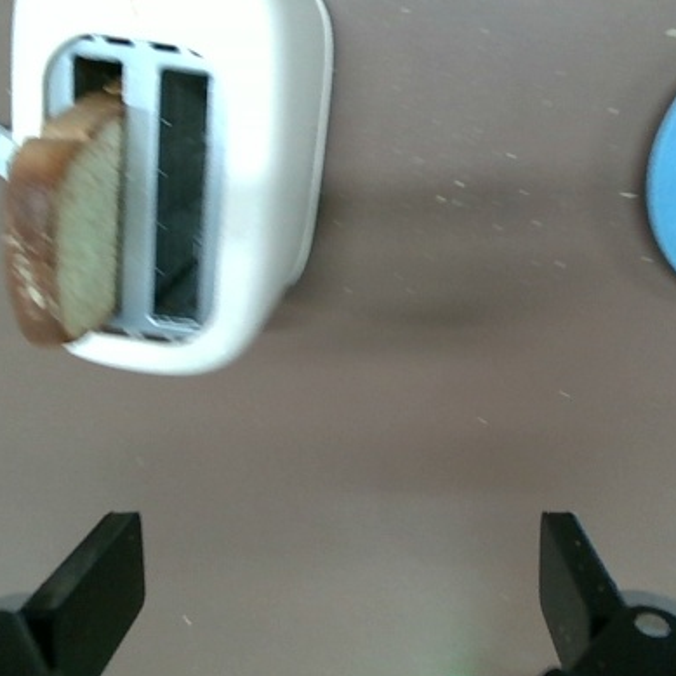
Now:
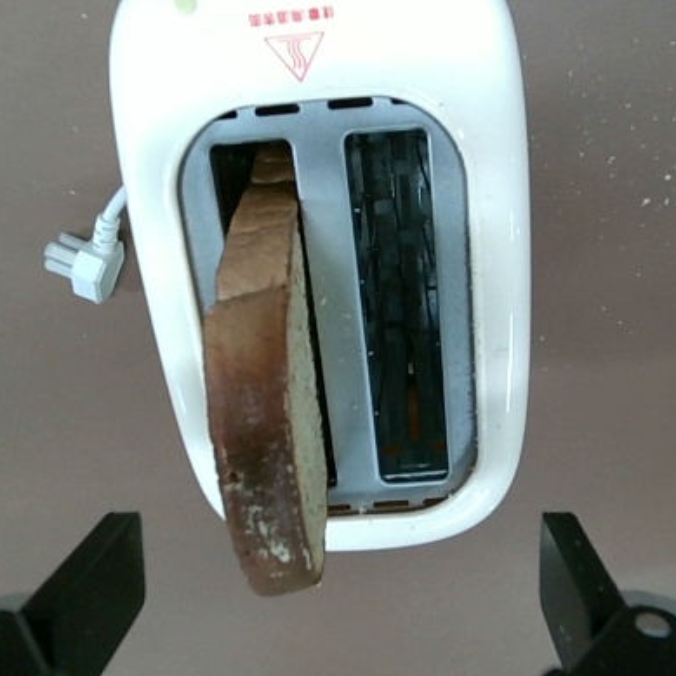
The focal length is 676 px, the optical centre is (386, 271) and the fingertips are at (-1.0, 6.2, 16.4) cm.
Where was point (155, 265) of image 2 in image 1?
[22, 125]
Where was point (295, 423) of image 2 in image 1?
[65, 220]
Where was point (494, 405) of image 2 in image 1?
[231, 278]
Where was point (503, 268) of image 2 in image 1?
[249, 180]
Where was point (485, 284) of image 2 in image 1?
[233, 188]
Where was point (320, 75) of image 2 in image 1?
[143, 23]
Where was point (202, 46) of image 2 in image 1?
out of view
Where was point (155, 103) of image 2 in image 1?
[40, 18]
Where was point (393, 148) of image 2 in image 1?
[195, 87]
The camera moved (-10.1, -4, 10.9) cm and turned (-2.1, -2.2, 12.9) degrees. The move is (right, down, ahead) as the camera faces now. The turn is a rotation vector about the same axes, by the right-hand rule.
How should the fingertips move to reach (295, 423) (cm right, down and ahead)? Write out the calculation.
Same point in image 1: (65, 220)
Lens distortion: small
With the camera's turn undone = (65, 220) rotated by (2.1, 2.2, -12.9) degrees = (90, 265)
Parallax in x = 90 - 295 = -205 px
Pixels from centre = 90 - 386 = -296 px
Depth = (focal length * move right - pixels from centre * move ahead) / parallax = (676 * (-10.1) - (-296) * 10.9) / (-205) = (-6827.6 - (-3226.4)) / (-205) = -3601.2 / (-205) = 17.6 cm
Right of the camera = (x - centre x) * depth / focal length = (295 - 386) * 17.6 / 676 = -2.4 cm
Down from the camera = (y - centre y) * depth / focal length = (423 - 271) * 17.6 / 676 = 4.0 cm
From the fingertips = (right, down, depth) - fingertips = (-2.4, 4.0, 17.6) - (-1.0, 6.2, 16.4) = (-1.4, -2.2, 1.2) cm
Is that point where the fingertips would close? no
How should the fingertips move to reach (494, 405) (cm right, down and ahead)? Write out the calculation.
Same point in image 1: (231, 278)
Lens distortion: small
With the camera's turn undone = (231, 278) rotated by (2.1, 2.2, -12.9) degrees = (261, 285)
Parallax in x = 261 - 494 = -233 px
Pixels from centre = 261 - 386 = -125 px
Depth = (focal length * move right - pixels from centre * move ahead) / parallax = (676 * (-10.1) - (-125) * 10.9) / (-233) = (-6827.6 - (-1362.5)) / (-233) = -5465.1 / (-233) = 23.5 cm
Right of the camera = (x - centre x) * depth / focal length = (494 - 386) * 23.5 / 676 = 3.8 cm
Down from the camera = (y - centre y) * depth / focal length = (405 - 271) * 23.5 / 676 = 4.7 cm
From the fingertips = (right, down, depth) - fingertips = (3.8, 4.7, 23.5) - (-1.0, 6.2, 16.4) = (4.8, -1.5, 7.1) cm
Is that point where the fingertips would close? no
